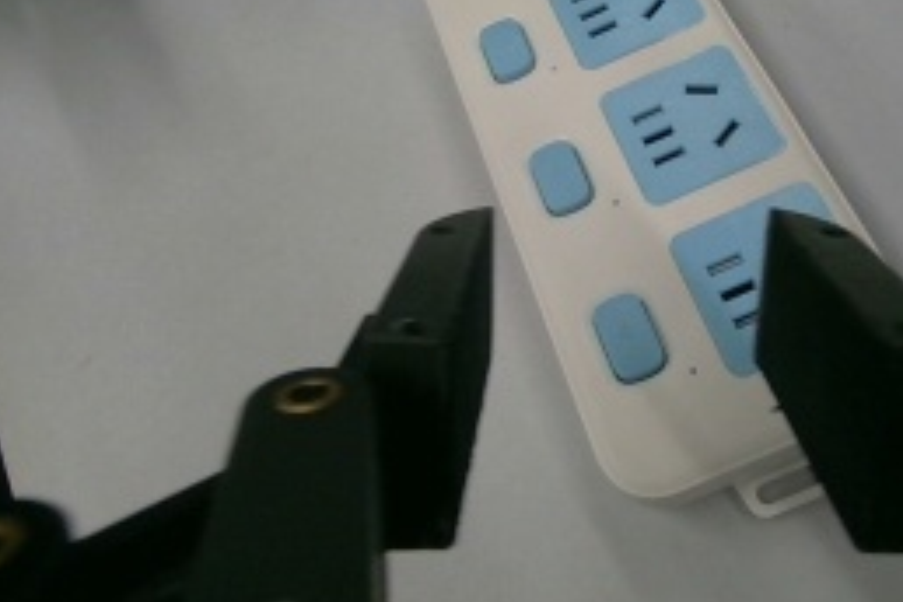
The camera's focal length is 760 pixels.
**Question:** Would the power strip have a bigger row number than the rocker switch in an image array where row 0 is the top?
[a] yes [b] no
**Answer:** b

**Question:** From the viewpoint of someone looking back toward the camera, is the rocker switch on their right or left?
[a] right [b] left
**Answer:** b

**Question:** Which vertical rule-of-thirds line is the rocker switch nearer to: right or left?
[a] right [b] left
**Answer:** a

